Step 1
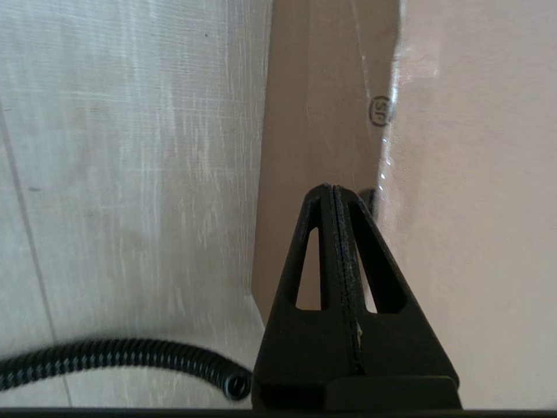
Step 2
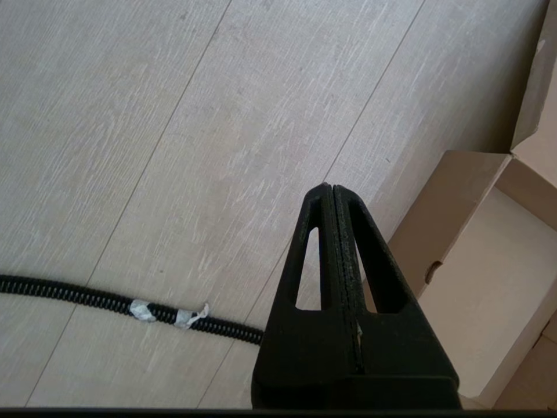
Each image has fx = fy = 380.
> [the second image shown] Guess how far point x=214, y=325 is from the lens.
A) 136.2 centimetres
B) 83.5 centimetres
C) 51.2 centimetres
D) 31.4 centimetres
C
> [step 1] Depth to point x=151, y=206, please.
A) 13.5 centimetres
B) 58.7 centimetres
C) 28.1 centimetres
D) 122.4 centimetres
C
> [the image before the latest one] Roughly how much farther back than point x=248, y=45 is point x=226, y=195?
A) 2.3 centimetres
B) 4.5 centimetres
B
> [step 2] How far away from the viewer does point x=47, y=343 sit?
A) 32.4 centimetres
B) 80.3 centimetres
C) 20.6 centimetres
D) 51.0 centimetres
D
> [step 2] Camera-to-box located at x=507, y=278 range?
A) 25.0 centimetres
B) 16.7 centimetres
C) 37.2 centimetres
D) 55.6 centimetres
D
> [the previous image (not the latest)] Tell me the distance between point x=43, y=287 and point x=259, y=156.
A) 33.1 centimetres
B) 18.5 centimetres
B
